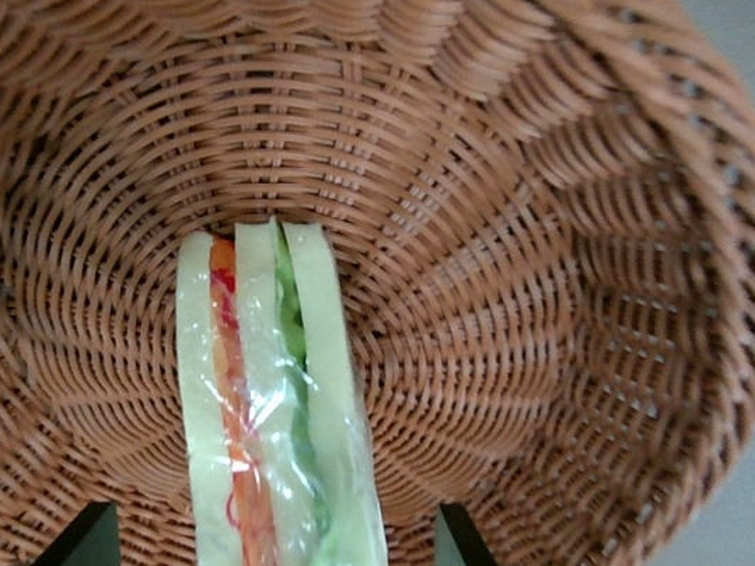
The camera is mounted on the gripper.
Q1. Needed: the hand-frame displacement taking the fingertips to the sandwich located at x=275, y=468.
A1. Roughly 0.1 centimetres to the left, 1.8 centimetres up and 1.2 centimetres back.

